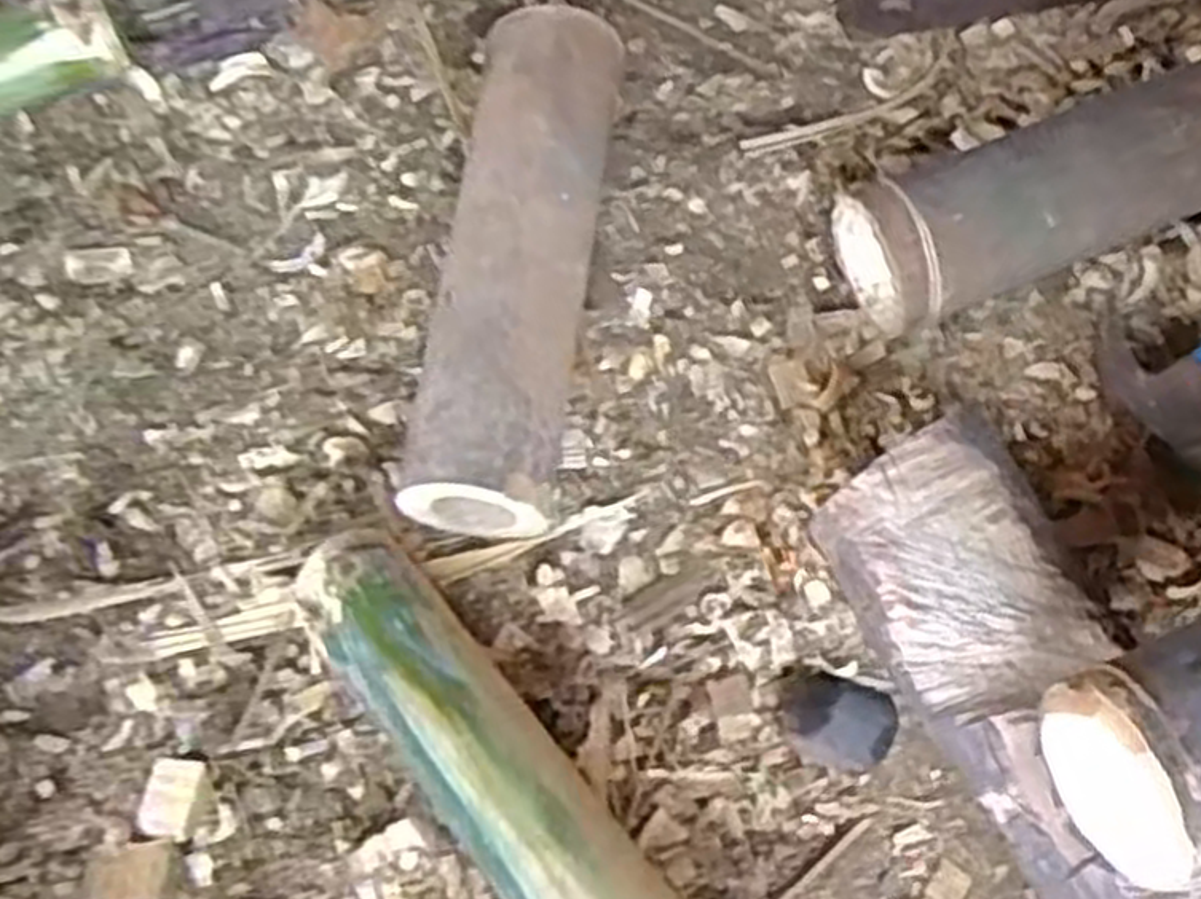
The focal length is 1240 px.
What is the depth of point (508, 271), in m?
0.464
